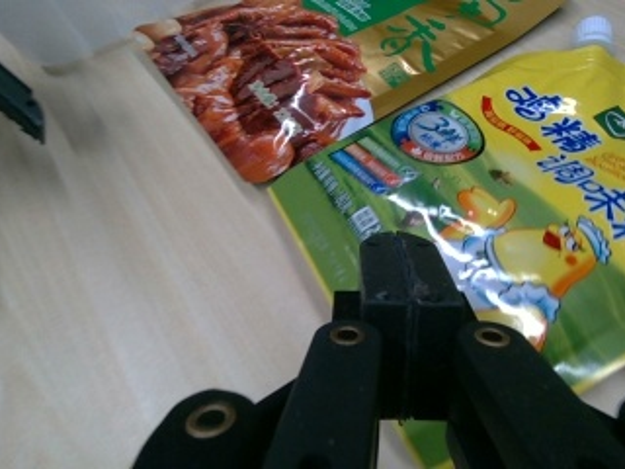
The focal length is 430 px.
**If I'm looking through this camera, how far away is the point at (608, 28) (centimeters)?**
Around 22.3 cm.

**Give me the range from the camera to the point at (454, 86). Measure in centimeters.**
Around 22.6 cm.

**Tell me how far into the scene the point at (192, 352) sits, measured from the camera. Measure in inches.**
Around 6.8 in.

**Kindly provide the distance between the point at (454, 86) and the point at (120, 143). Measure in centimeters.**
Around 18.6 cm.

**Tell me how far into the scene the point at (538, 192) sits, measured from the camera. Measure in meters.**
Around 0.165 m.

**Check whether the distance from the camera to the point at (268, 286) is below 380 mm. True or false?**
True.

